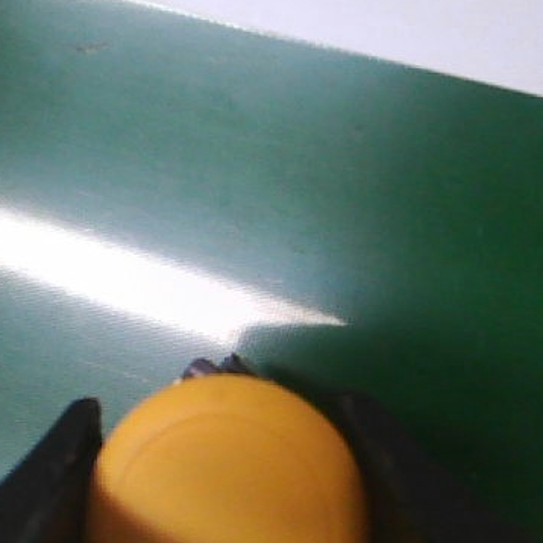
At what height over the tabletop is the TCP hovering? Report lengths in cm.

14.3cm

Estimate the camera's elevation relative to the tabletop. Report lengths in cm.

26.2cm

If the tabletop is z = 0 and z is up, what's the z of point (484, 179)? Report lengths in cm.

7.1cm

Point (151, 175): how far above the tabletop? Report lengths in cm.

7.0cm

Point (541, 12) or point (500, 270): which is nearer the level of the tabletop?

point (541, 12)

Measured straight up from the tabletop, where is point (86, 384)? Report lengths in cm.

7.0cm

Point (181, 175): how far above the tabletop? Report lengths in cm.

7.0cm

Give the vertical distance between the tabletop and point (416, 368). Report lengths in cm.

7.0cm

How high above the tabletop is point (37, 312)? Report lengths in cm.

7.0cm

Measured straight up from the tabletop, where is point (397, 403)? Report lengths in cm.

7.0cm

